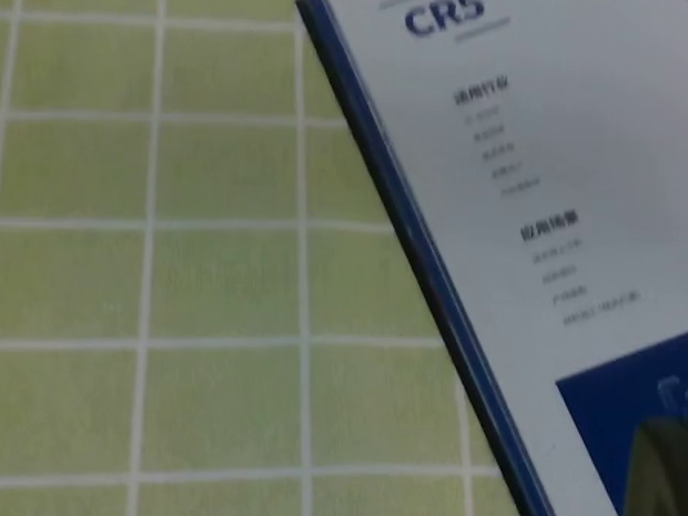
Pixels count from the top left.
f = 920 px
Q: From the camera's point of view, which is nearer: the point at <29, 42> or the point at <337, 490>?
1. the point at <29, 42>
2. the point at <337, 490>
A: 2
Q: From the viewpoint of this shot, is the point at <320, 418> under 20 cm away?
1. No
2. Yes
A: 1
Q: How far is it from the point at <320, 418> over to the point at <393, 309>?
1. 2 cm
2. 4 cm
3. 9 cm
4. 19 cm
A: 2
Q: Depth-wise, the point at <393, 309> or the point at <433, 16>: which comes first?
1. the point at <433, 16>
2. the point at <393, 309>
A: 2
